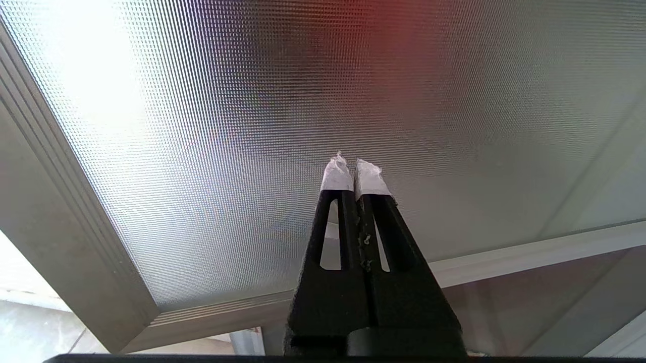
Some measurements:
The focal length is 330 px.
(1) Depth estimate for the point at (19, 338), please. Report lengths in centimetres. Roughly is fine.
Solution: Approximately 108 centimetres
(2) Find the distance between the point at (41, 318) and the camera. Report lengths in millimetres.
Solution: Approximately 1127 millimetres
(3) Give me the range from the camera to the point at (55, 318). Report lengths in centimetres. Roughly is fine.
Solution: Approximately 113 centimetres
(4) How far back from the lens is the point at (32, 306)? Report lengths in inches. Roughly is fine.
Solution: Approximately 46 inches
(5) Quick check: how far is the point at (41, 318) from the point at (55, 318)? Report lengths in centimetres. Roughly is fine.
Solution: Approximately 5 centimetres
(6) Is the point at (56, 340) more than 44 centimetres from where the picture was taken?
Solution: Yes
